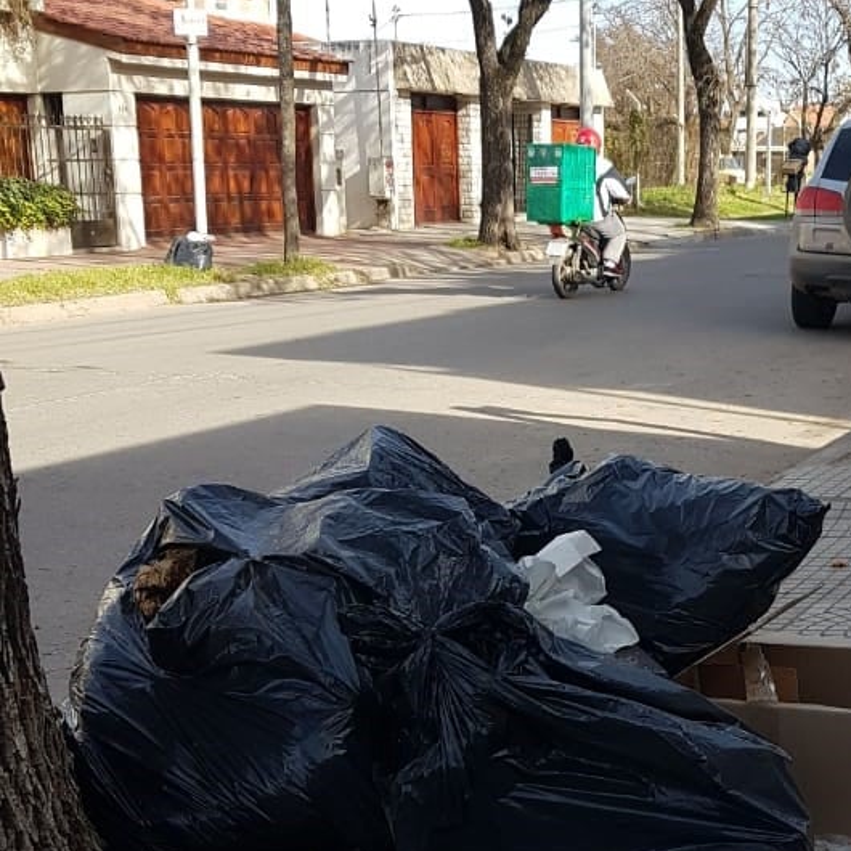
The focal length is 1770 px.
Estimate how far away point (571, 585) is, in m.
3.480
